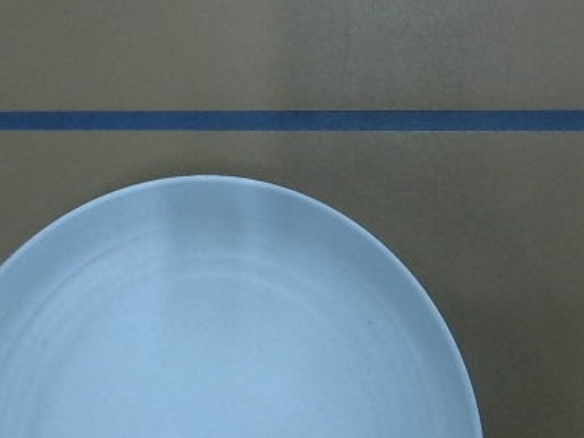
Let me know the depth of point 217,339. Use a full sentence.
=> In camera coordinates, point 217,339 has a depth of 0.331m.
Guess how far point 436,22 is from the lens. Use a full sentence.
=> The estimated depth of point 436,22 from the camera is 0.358m.
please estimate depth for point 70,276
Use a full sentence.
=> Looking through the camera, point 70,276 is about 0.334m away.
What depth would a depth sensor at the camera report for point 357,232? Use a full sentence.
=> The depth of point 357,232 is 0.319m.
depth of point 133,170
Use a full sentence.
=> Judging by eye, point 133,170 is 0.359m from the camera.
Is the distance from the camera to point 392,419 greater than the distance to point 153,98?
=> Nope
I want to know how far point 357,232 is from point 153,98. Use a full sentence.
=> A straight line from point 357,232 to point 153,98 would be 0.128m long.
